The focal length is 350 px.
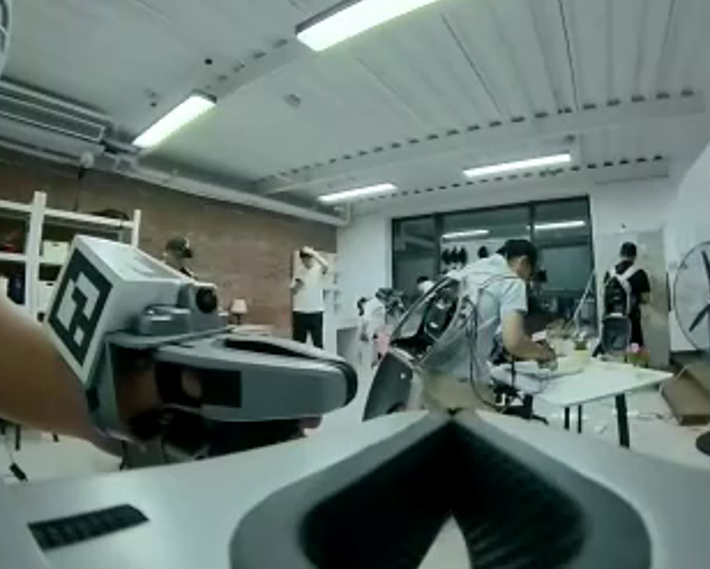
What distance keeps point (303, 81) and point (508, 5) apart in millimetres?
1659

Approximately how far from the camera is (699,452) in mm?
1461

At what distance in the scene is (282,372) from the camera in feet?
0.53

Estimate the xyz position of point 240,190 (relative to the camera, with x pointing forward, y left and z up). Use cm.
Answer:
(461.8, 154.8, 121.8)

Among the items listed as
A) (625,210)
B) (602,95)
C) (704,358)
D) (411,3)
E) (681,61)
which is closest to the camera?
(411,3)

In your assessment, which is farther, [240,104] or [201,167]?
[201,167]

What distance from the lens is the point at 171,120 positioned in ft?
8.19

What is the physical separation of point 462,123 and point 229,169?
3.11 meters

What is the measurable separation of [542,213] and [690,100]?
2.52 m

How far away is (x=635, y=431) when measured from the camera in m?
2.02

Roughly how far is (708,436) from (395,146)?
4.01 m

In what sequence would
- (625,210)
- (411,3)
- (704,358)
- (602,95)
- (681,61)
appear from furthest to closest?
(625,210) → (704,358) → (602,95) → (681,61) → (411,3)

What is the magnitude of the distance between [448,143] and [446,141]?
0.04 meters

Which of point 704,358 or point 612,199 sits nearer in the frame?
point 704,358

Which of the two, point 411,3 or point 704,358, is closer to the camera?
point 411,3

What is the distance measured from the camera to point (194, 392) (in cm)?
17.4

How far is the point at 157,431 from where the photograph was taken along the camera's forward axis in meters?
0.18

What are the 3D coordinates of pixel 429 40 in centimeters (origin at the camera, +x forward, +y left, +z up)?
(196.4, -42.6, 163.5)

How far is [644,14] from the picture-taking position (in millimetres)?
1262

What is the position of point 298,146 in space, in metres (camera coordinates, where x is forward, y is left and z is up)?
(3.844, 0.685, 1.541)

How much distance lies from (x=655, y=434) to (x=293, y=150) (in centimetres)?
449.0

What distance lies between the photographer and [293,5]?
1762 mm

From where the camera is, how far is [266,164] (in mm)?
4413
